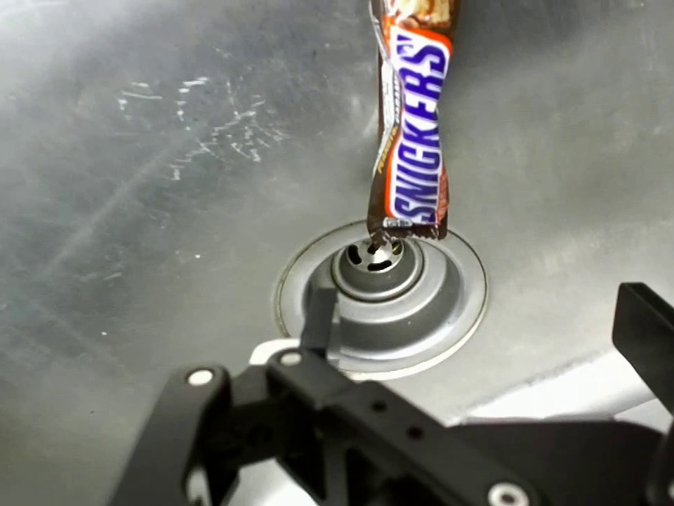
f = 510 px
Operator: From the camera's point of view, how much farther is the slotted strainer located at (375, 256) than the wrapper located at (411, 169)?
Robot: 10.3 cm
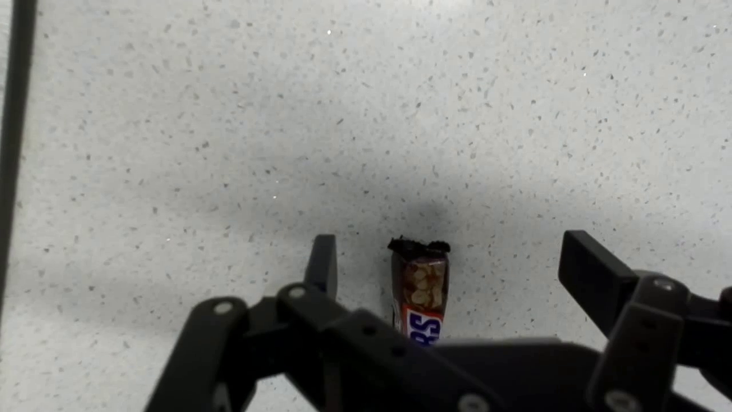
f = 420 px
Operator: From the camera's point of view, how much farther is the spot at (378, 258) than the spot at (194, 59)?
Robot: 5.0 cm
